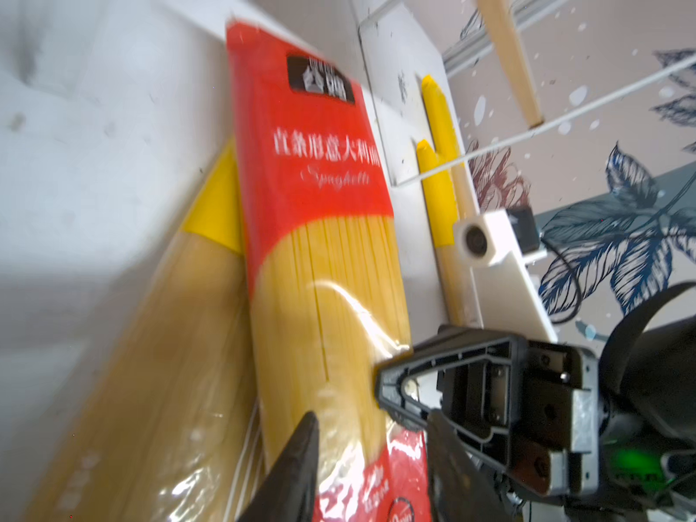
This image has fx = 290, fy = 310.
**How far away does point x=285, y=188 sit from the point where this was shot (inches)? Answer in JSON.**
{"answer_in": 5.8}

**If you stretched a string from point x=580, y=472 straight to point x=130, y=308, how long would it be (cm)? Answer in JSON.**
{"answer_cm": 21.5}

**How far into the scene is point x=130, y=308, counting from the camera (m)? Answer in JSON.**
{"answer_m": 0.137}

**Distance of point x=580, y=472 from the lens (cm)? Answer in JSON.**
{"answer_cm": 12.9}

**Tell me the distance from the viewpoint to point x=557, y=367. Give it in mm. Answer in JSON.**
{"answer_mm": 145}

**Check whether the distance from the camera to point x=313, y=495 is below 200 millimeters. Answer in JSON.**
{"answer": true}

